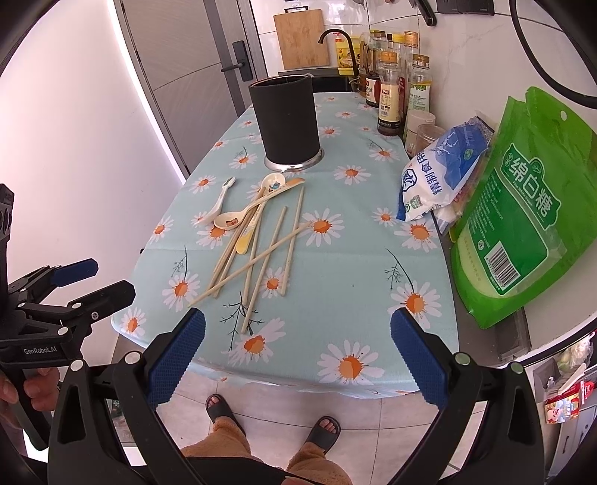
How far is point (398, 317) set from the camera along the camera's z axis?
3.91 inches

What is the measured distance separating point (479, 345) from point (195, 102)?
1.75m

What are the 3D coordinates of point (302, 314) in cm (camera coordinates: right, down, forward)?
(0.6, 7.1, 23.7)

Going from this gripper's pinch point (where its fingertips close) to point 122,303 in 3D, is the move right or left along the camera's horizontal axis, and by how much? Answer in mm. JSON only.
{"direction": "left", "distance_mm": 119}

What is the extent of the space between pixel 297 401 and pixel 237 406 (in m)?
0.29

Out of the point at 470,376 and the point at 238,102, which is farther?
the point at 238,102

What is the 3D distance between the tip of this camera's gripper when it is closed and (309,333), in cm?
10.7

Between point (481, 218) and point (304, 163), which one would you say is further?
point (304, 163)

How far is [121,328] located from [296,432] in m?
0.93

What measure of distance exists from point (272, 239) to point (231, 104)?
4.503 ft

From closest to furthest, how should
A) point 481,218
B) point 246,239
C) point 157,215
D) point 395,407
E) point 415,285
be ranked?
point 481,218 → point 415,285 → point 246,239 → point 395,407 → point 157,215

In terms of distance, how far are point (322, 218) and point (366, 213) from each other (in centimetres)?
6.3

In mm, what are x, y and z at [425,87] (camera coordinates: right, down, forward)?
(240, -299, 296)

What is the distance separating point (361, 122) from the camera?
0.51m

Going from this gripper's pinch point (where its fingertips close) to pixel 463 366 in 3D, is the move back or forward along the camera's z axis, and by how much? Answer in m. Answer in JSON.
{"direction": "back", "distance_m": 0.073}

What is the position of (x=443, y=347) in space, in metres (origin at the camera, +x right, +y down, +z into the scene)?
(0.056, 0.038, 0.068)

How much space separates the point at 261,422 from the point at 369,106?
4.355ft

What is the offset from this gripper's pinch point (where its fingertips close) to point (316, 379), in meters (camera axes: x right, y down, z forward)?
(0.019, 0.089, 0.063)

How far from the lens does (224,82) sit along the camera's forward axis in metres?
1.11

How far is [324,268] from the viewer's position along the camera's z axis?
26.8 centimetres

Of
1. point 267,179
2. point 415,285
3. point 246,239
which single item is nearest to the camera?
point 415,285

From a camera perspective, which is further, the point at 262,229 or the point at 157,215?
the point at 157,215

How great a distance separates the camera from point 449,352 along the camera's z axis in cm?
6.5

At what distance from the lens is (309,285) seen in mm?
257

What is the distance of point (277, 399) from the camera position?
895 millimetres

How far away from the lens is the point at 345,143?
0.44 metres

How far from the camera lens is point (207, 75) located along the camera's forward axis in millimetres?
1061
